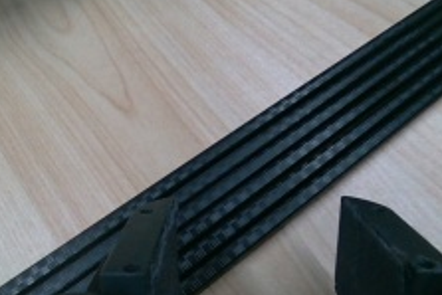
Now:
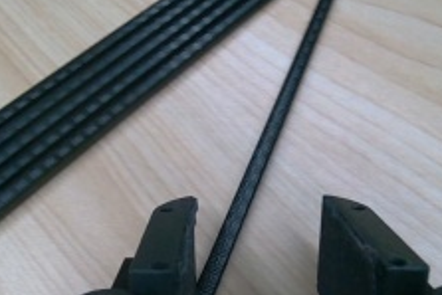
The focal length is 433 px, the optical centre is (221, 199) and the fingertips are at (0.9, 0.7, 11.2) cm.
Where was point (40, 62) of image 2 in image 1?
[207, 119]
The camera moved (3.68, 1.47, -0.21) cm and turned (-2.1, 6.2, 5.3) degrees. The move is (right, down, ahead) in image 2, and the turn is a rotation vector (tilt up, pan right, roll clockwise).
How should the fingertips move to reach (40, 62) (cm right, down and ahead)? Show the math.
Match in image 1: (207, 119)
Lens distortion: small
Without the rotation = (207, 119) rotated by (2.1, -6.2, -5.3) degrees = (151, 105)
Shift in x = 151 - 40 = 111 px
Pixels from centre = 151 - 221 = -70 px
Depth = (focal length * move right - pixels from centre * move ahead) / shift = (433 * 3.68 - (-70) * (-0.21)) / 111 = (1593.44 - 14.7) / 111 = 1578.74 / 111 = 14.2 cm
Right of the camera = (x - centre x) * depth / focal length = (40 - 221) * 14.2 / 433 = -5.9 cm
Down from the camera = (y - centre y) * depth / focal length = (62 - 199) * 14.2 / 433 = -4.5 cm
From the fingertips = (right, down, depth) - fingertips = (-5.9, -4.5, 14.2) - (0.9, 0.7, 11.2) = (-6.8, -5.2, 3.0) cm
Between the fingers? no
